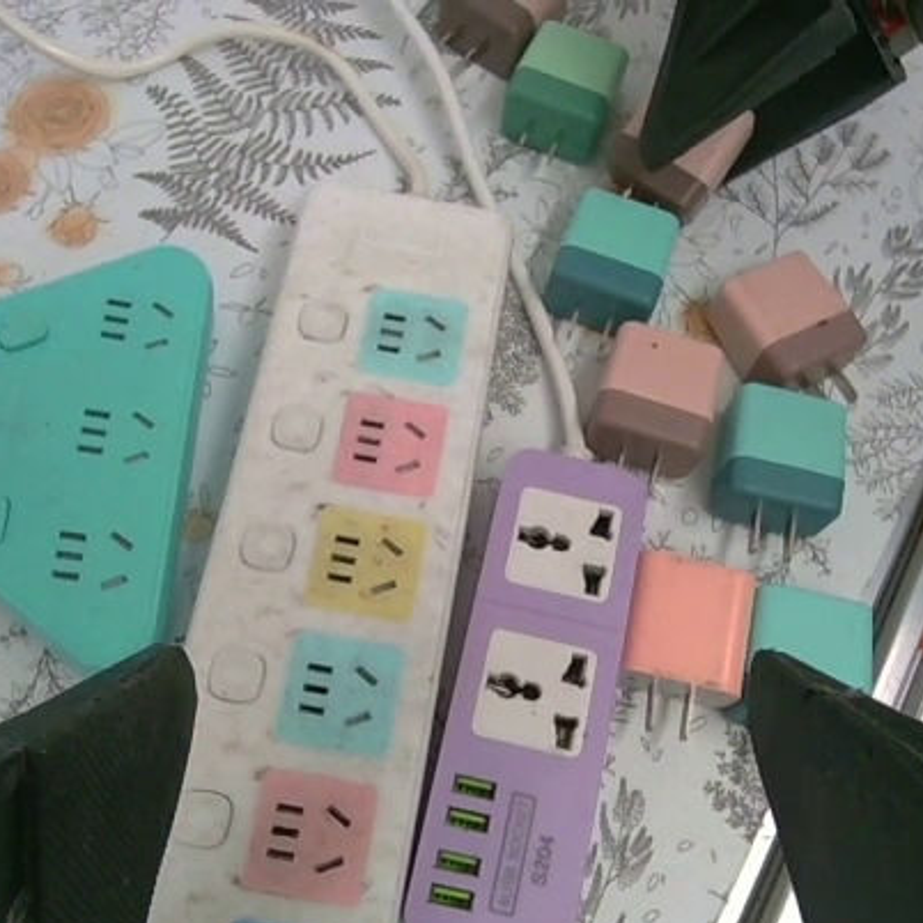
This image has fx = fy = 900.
**Question:** Poking the teal socket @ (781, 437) so it drifts away from the teal plug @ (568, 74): left or right side, as the camera sees it?
**Answer:** left

**Question:** Between the teal socket and the image centre, which has the smaller pixel x-coordinate, the centre or the object?
**Answer:** the centre

**Question:** Horizontally in the camera view, the space between the teal plug and the teal power strip lies on which side of the teal plug, left or right?
**Answer:** left

**Question:** After turning this image 90 degrees to the right, is the teal power strip in the top or bottom half?
**Answer:** top

**Question:** If the items were numbered upward starting from the bottom of the picture, which of the teal power strip or the teal plug gets the larger number?
**Answer:** the teal plug

